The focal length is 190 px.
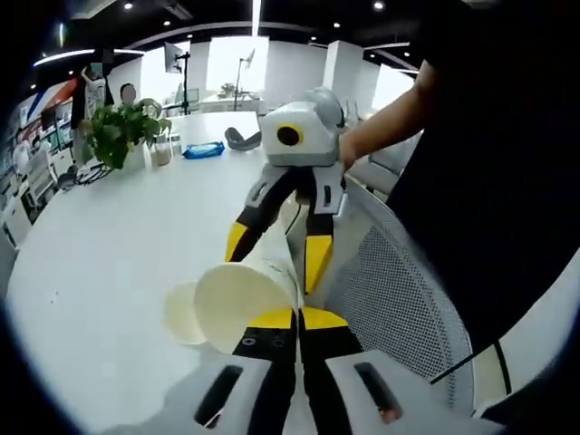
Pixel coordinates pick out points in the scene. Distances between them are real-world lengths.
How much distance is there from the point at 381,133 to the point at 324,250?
0.26 meters

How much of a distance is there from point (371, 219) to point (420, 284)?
5.03 inches

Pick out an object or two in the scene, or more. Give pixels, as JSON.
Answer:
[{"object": "potted plant", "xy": [114, 136]}, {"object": "white table", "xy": [118, 245]}]

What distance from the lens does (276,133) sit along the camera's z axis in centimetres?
17.7

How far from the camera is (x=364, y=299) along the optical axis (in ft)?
0.91

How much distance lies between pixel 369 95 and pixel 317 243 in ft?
18.81

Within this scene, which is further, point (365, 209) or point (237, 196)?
point (237, 196)

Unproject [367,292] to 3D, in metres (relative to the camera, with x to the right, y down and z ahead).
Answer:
(0.117, 0.121, 0.276)

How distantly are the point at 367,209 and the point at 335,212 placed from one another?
0.14m

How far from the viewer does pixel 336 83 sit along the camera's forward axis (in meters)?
3.94

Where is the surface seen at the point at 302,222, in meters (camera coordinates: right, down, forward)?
(0.015, 0.011, 0.393)

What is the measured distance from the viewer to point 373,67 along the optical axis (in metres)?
3.79

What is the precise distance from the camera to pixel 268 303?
3.92 inches

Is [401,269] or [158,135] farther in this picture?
[158,135]

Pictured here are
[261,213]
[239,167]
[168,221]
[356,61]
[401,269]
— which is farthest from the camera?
[356,61]

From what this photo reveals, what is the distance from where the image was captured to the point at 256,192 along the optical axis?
0.21 meters

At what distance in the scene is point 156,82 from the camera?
223.6cm

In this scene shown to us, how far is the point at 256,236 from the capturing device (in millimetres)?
198
